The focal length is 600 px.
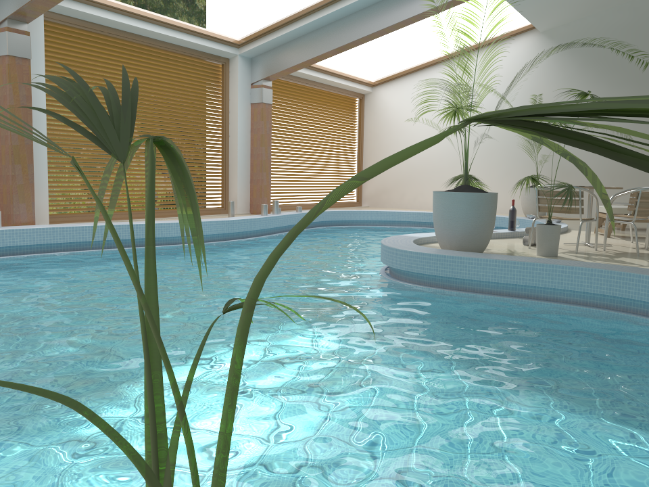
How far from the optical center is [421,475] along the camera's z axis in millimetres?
2067

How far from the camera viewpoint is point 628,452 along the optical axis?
227 centimetres

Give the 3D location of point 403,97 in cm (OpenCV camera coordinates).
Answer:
(205, -376, 1543)

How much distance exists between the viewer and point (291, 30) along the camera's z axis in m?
10.7

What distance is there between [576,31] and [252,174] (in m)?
7.78

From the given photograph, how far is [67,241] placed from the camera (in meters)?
7.65

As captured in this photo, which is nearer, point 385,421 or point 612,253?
point 385,421

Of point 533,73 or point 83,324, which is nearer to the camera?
point 83,324

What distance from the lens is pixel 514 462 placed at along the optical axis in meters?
2.17

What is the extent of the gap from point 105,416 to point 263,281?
2.48 m

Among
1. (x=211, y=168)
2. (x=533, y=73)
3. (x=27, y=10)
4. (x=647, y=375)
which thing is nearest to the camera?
(x=647, y=375)

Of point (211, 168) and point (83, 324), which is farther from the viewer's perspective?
point (211, 168)

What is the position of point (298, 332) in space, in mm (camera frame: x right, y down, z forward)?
(-171, 585, 3949)

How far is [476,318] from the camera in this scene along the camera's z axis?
443 cm

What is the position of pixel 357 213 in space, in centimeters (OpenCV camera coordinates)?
(70, -64, 1282)

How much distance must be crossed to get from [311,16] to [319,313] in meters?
7.48

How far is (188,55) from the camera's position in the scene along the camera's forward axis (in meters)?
10.7

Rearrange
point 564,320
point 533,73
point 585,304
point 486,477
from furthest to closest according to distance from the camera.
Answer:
1. point 533,73
2. point 585,304
3. point 564,320
4. point 486,477

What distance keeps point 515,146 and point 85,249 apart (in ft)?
32.9

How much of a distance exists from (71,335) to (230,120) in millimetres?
8464

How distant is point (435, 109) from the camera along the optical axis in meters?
15.0

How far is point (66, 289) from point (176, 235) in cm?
346

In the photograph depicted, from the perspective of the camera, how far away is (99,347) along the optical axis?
3.53 metres
